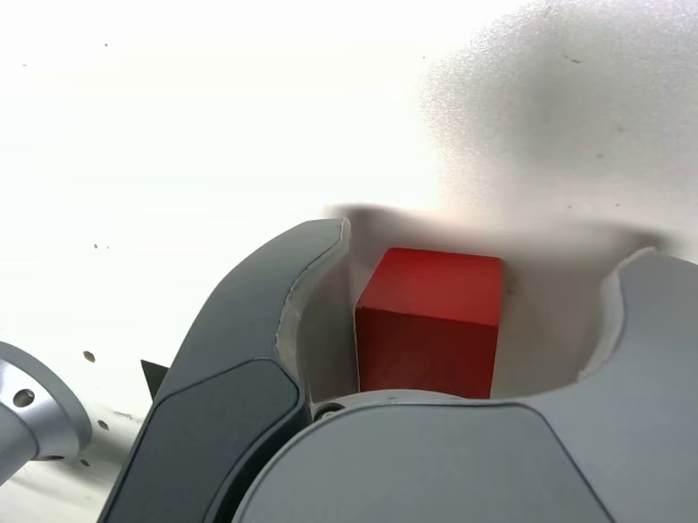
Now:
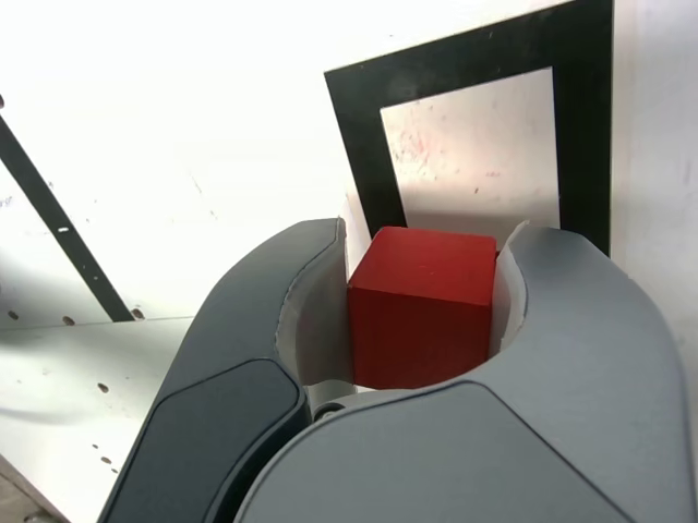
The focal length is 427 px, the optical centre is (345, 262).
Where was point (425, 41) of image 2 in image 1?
out of view
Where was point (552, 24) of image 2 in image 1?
out of view
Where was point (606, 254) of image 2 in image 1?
out of view
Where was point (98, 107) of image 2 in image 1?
hidden
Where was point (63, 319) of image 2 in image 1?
hidden
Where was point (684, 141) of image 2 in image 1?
out of view
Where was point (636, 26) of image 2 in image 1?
out of view
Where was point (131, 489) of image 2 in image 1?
on the gripper
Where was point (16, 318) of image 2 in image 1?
[87, 464]
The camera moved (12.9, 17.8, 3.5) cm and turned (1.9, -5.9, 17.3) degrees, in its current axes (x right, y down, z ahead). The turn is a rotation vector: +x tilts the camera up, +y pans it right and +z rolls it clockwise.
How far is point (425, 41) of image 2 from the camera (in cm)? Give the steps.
Same point in image 1: out of view, so can't triangulate
Estimated depth ≈ 15.0 cm
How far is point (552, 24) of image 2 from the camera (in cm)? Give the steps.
Same point in image 1: out of view, so can't triangulate
Estimated depth ≈ 13.8 cm
